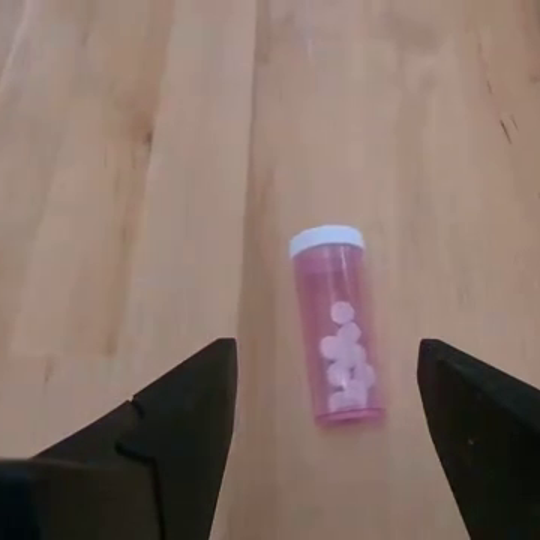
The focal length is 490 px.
Input: how far forward must the claw go to be level with the small pink white-capped vial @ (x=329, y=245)
A rough figure will do.
Output: The forward distance from the fingertips along the gripper's axis to the small pink white-capped vial is 6 cm.
